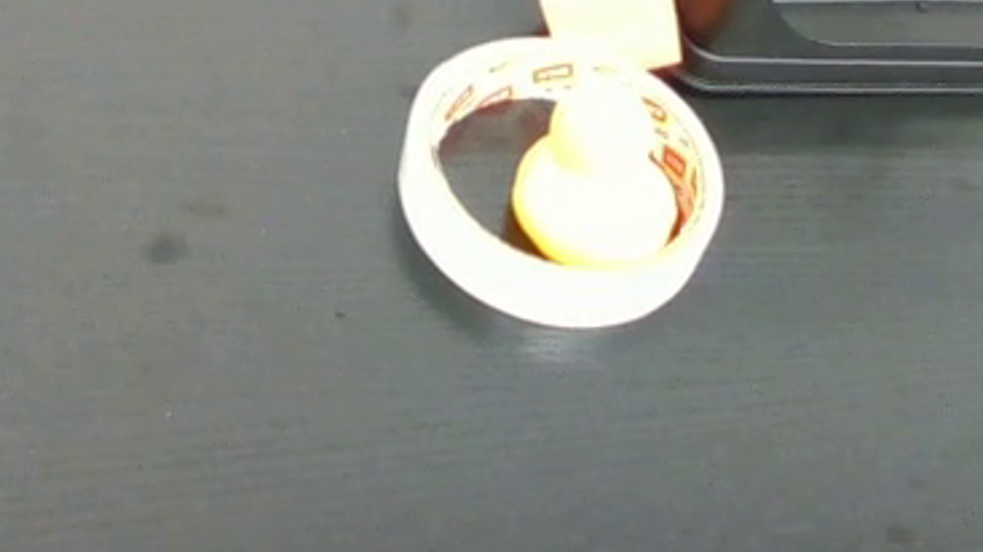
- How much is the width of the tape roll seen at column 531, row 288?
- Around 92 millimeters.
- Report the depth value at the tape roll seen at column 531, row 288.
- Around 448 millimeters.
